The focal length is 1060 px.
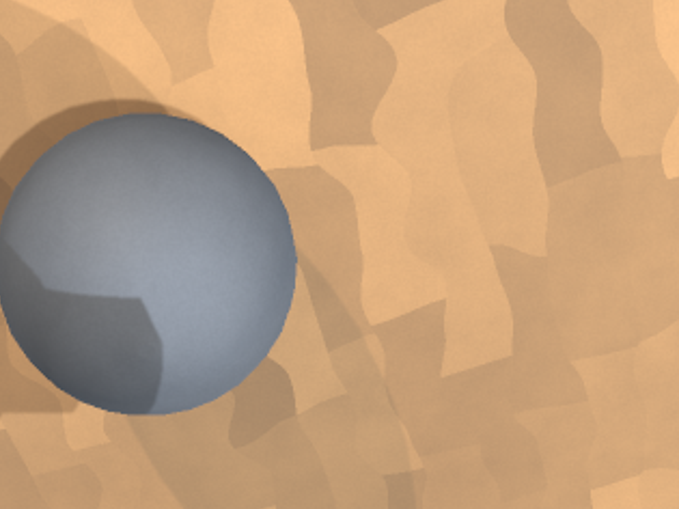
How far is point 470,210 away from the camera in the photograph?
0.30 meters

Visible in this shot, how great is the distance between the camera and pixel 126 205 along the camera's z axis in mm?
221

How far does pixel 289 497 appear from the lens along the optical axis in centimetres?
34.7

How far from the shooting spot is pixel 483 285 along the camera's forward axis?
0.32 m

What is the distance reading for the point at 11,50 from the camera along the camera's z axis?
0.852ft

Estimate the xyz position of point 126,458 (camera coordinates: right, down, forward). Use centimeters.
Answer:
(-6.7, 6.5, 32.9)

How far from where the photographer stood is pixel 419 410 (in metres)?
0.34

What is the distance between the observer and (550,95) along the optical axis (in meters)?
0.29

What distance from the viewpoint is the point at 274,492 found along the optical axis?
0.34 meters
